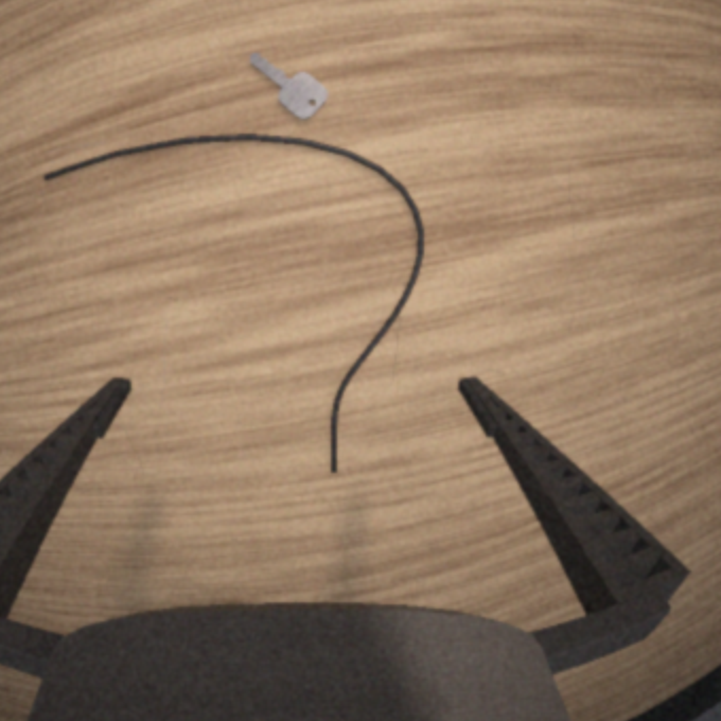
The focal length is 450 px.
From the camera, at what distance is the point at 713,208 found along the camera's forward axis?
0.829 ft

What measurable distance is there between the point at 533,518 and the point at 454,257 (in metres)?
0.195

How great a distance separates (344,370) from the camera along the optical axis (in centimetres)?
25.3

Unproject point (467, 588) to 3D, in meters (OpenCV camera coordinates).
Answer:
(0.085, 0.175, 0.314)

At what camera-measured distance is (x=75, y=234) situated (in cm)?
21.4

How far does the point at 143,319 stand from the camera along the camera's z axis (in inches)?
9.15

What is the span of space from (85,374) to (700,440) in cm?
46.0

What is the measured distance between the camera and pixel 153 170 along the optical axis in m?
0.210

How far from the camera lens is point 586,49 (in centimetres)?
21.4

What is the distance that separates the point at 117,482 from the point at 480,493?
23.6 cm

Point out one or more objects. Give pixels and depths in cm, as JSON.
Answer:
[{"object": "key", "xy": [293, 88], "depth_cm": 20.3}]

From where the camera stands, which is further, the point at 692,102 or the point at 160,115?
the point at 692,102

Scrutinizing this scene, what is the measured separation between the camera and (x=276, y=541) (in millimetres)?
283

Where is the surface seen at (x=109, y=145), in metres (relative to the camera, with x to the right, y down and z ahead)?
(-0.138, -0.116, 0.202)

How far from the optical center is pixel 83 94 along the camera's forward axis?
0.625 ft

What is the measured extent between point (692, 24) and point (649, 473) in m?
0.347
